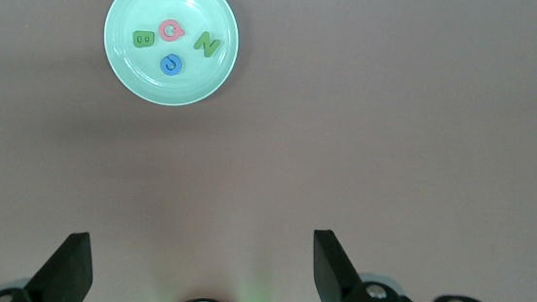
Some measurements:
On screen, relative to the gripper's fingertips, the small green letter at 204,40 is higher.
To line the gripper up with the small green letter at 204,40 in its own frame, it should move 2.0 cm left and 10.2 cm up.
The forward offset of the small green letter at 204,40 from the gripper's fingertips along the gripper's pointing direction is 42.8 cm.
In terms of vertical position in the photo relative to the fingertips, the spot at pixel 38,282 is further down.
